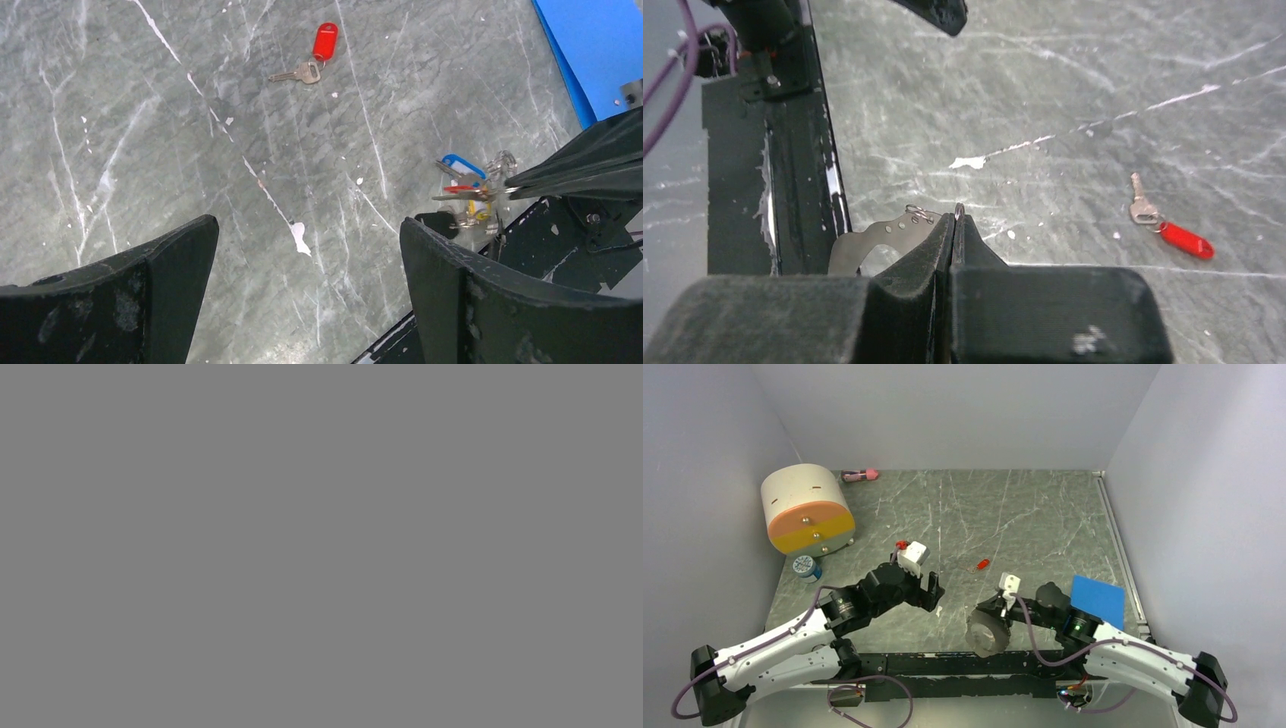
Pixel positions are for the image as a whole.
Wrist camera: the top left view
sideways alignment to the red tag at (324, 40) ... right: 0.7 centimetres
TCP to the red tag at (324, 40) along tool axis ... 25.9 centimetres
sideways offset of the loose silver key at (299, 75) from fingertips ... left: 1.8 centimetres
